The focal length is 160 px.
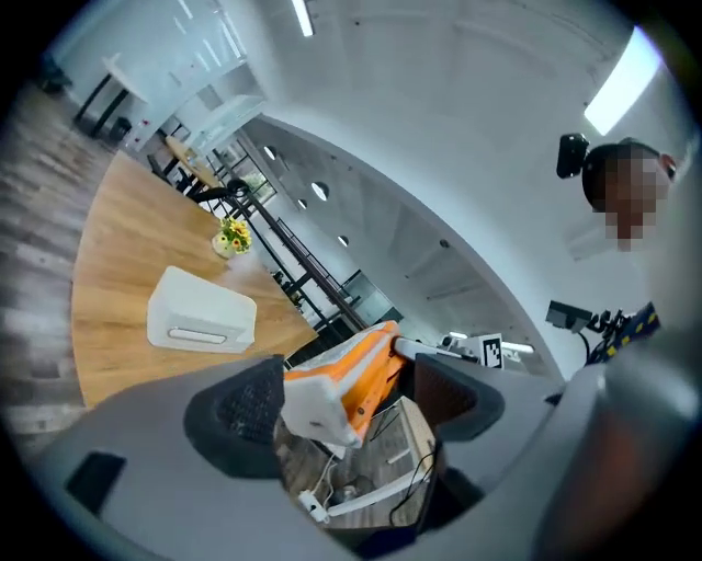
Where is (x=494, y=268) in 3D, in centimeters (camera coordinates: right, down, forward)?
(117.9, -6.2, 110.8)

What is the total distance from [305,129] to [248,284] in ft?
7.78

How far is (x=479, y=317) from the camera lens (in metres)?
3.73

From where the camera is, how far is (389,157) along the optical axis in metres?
1.50

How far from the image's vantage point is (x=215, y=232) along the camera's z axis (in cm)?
71.7

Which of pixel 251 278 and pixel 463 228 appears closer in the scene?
pixel 251 278

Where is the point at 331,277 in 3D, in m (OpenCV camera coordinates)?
(-0.763, 0.050, 6.748)

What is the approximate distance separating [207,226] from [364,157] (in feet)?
5.24

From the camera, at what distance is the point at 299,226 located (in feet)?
22.15

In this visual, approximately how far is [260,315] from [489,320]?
4.96 metres

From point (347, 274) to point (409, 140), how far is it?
18.132 feet

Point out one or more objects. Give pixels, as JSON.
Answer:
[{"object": "packet", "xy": [349, 373]}]

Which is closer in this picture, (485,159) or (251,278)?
(251,278)

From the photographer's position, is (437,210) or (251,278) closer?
(251,278)

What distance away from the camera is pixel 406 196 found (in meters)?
1.45

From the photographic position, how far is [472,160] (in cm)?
133.9

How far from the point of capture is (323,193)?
11.149ft

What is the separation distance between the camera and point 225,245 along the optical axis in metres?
0.59
